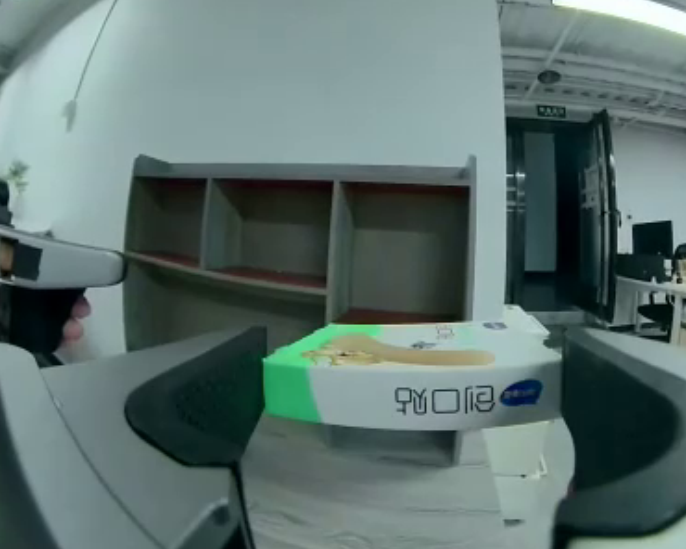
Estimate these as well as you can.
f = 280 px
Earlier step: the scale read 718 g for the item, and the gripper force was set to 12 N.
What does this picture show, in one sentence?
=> A gripper is holding a white and green box between its two dark-padded jaws, in front of an empty grey shelf unit in an indoor room.
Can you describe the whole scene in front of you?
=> Your gripper holds a white box with a green end and a blue logo above a pale wood-look surface. Behind it is a grey shelf unit with empty compartments against a white wall. On the right there is an open dark door and a desk with a monitor, and on the left part of another grey device and some fingertips are visible.
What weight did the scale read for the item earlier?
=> 718 g
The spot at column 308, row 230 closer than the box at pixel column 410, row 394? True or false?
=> false
